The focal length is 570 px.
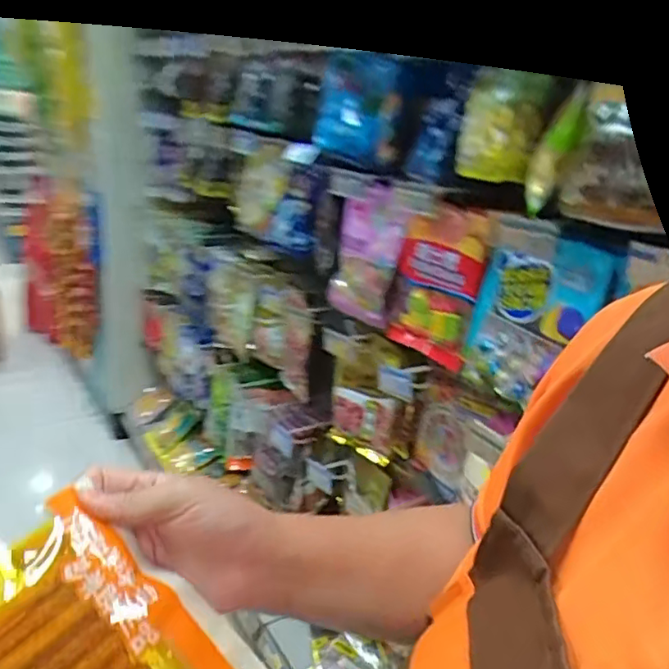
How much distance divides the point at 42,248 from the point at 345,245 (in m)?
1.927

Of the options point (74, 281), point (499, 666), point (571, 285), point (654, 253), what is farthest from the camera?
point (74, 281)

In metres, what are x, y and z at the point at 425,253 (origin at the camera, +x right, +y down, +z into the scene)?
(0.145, -0.129, 0.913)

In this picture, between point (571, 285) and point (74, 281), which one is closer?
point (571, 285)

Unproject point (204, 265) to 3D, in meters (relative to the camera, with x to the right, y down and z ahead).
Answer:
(-0.377, -0.201, 1.659)

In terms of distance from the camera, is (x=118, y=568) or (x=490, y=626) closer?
(x=490, y=626)

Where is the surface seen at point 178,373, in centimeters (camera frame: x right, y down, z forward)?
(-51.7, 12.9, 189.4)

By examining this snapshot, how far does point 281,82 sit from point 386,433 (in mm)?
773

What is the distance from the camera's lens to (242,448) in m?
1.583

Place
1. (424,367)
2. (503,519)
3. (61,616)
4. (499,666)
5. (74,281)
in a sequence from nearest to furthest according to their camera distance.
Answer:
(499,666)
(503,519)
(61,616)
(424,367)
(74,281)

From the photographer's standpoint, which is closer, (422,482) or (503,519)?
(503,519)

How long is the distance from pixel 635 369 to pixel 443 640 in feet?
0.531

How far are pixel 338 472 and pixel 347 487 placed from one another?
63 millimetres

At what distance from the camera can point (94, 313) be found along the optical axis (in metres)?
2.329

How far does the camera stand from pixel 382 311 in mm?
1028

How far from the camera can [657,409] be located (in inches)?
9.48

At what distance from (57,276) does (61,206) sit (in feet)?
1.190

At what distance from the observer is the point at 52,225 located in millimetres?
2327

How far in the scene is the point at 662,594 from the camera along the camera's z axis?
187mm

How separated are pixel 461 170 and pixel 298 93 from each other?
0.588m

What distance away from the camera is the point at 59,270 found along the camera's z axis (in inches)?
97.03

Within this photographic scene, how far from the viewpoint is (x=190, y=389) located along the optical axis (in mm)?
1766

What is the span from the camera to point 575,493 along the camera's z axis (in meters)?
0.247
